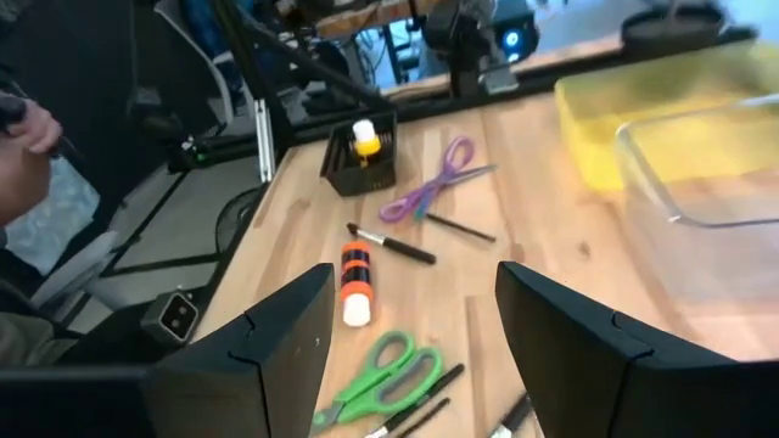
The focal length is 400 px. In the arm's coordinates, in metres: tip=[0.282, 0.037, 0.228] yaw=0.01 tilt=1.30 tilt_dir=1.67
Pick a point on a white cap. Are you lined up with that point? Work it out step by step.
White cap: at (356, 303)
Going straight down, the gripper lands: below the picture
Gap right in the picture ≈ -0.113 m
Gap up in the picture ≈ 0.189 m
Picture right, in the arm's axes = (cos(yaw), sin(yaw)) = (cos(0.01), sin(0.01)) = (1.000, 0.010)
Picture up, in the arm's axes = (-sin(yaw), cos(yaw)) = (-0.010, 1.000)
Move = gap right · picture right + gap up · picture up = -0.113 · (1.000, 0.010) + 0.189 · (-0.010, 1.000) = (-0.115, 0.188) m
Goal = tip + move = (0.282, 0.037) + (-0.115, 0.188) = (0.167, 0.225) m
Length of the move = √((-0.115)² + 0.188²) = 0.220 m
Lined up (within 0.02 m)? 0.220 ≥ 0.02, so no
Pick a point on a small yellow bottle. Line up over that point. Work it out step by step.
Small yellow bottle: at (366, 139)
Going straight down, the gripper lands: below the picture
Gap right in the picture ≈ -0.088 m
Gap up in the picture ≈ 0.417 m
Picture right, in the arm's axes = (cos(yaw), sin(yaw)) = (cos(0.01), sin(0.01)) = (1.000, 0.010)
Picture up, in the arm's axes = (-sin(yaw), cos(yaw)) = (-0.010, 1.000)
Move = gap right · picture right + gap up · picture up = -0.088 · (1.000, 0.010) + 0.417 · (-0.010, 1.000) = (-0.092, 0.416) m
Goal = tip + move = (0.282, 0.037) + (-0.092, 0.416) = (0.190, 0.453) m
Length of the move = √((-0.092)² + 0.416²) = 0.426 m
Lined up to begin with (within 0.02 m)? 0.426 ≥ 0.02, so no
